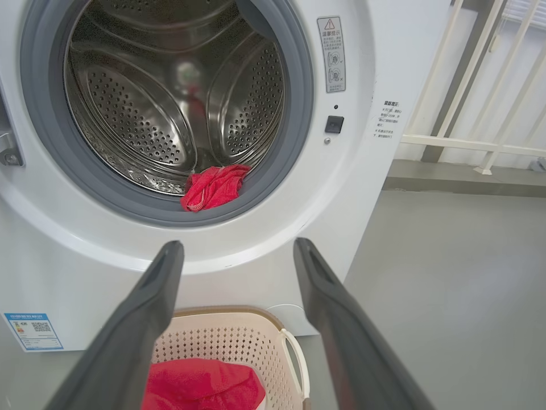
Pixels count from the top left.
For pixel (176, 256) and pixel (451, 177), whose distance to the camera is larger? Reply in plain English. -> The more distant is pixel (451, 177).
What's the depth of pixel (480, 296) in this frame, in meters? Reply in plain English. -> Approximately 0.847 m.
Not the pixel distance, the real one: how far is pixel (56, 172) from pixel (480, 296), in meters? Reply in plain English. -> Estimated: 1.077 m.
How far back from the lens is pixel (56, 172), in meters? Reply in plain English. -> It's roughly 0.329 m from the lens.
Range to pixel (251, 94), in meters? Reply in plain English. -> I'd say 0.677 m.
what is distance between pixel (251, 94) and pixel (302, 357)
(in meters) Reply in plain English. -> About 0.570 m.
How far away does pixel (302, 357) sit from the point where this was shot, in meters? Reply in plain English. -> The camera is 0.411 m from pixel (302, 357).
